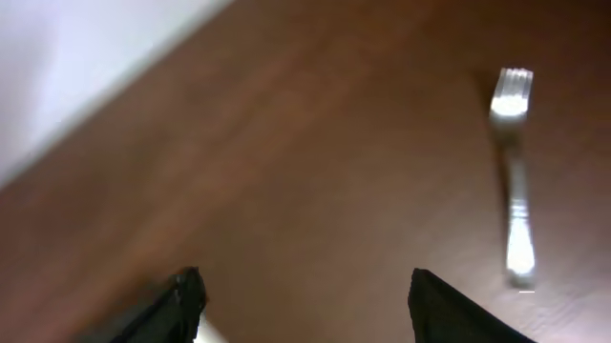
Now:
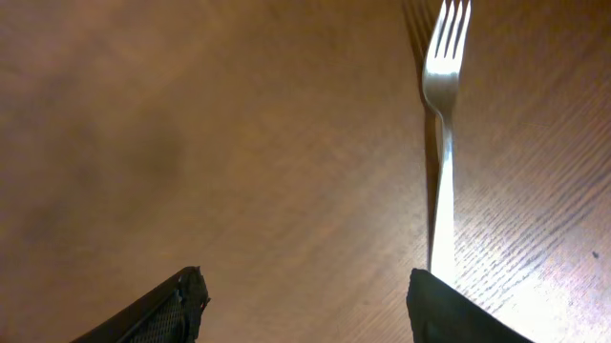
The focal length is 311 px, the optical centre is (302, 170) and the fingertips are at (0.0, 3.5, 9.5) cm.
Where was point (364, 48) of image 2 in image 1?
[445, 104]
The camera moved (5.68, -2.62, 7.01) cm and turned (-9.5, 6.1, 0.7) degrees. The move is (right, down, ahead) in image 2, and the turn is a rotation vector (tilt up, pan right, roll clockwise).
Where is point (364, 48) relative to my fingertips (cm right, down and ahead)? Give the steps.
Same point in image 1: (445, 104)
Lens distortion: small
Without the rotation = (445, 104) rotated by (9.5, -6.1, -0.7) degrees = (411, 50)
Shift in x = 411 - 364 = 47 px
Pixels from centre = 411 - 302 = 109 px
Depth = (focal length * move right - pixels from centre * move ahead) / shift = (311 * 5.68 - 109 * 7.01) / 47 = (1766.48 - 764.09) / 47 = 1002.39 / 47 = 21.3 cm
Right of the camera = (x - centre x) * depth / focal length = (364 - 302) * 21.3 / 311 = 4.2 cm
Down from the camera = (y - centre y) * depth / focal length = (48 - 170) * 21.3 / 311 = -8.4 cm
Offset = (right, down, depth) - fingertips = (4.2, -8.4, 21.3) - (0.0, 3.5, 9.5) = (4.2, -11.9, 11.8) cm
Between the fingers? no
